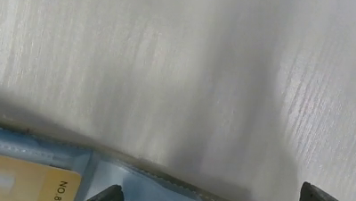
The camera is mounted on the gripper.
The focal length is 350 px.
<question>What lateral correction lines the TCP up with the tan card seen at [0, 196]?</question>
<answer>left 8.2 centimeters</answer>
